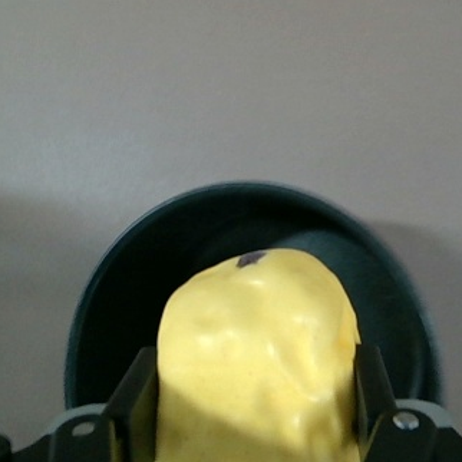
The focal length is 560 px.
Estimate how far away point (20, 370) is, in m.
0.357
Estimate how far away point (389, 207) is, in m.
0.316
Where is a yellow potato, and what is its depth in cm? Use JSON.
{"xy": [258, 335], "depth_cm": 13.1}
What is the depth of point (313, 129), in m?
0.334
